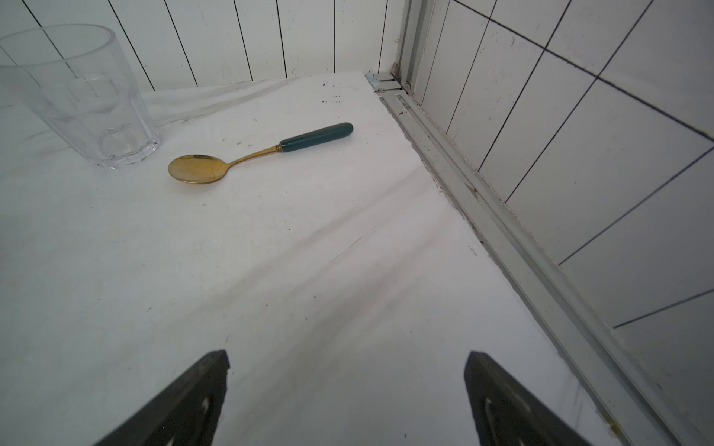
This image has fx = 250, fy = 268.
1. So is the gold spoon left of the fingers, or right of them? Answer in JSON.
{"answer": "left"}
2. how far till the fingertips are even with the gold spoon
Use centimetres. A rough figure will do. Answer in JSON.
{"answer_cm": 16}
